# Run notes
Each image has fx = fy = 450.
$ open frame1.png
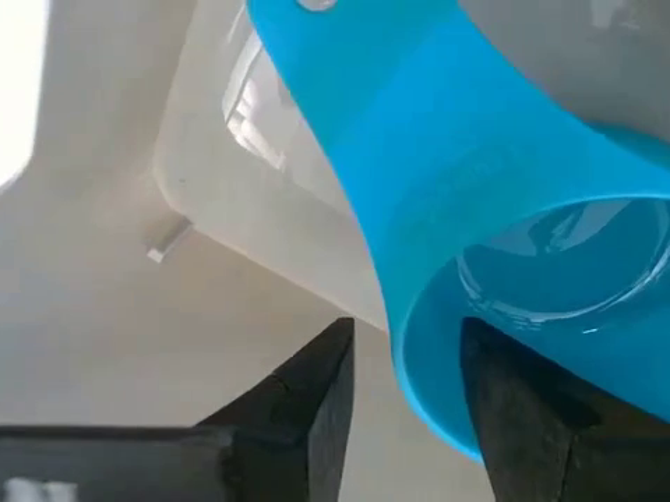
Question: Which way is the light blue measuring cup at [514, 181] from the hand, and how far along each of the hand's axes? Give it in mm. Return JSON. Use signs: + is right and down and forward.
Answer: {"right_mm": 17, "down_mm": -40, "forward_mm": -17}

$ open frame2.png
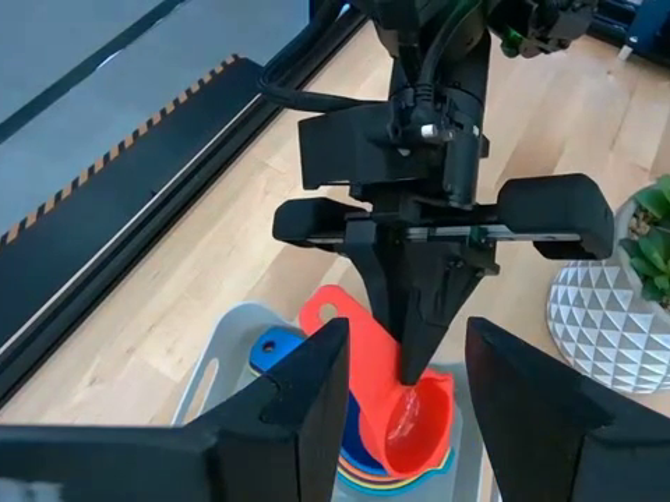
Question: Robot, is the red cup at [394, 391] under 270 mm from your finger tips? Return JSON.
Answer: {"answer": true}

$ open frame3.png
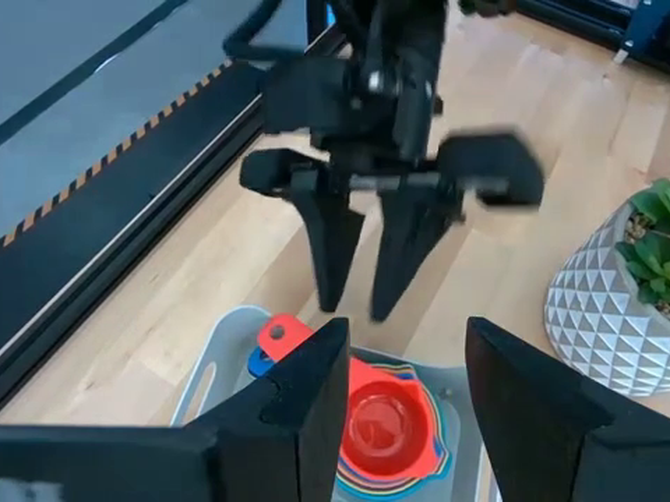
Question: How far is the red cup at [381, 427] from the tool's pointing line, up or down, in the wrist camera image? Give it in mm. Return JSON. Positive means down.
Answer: {"down_mm": 153}

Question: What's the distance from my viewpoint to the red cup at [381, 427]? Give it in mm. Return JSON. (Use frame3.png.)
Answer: {"answer_mm": 297}

